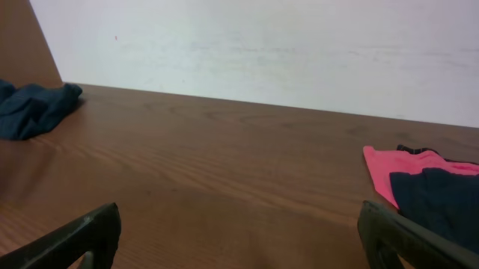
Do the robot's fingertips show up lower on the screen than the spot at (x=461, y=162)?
Yes.

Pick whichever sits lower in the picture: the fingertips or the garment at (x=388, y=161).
In the picture, the fingertips appear lower than the garment at (x=388, y=161).

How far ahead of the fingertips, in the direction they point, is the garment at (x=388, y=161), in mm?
275 mm more.

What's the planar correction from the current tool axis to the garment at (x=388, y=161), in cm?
To line the gripper up with the garment at (x=388, y=161) in its own frame, it should move 24.8 cm to the right and 13.8 cm down.

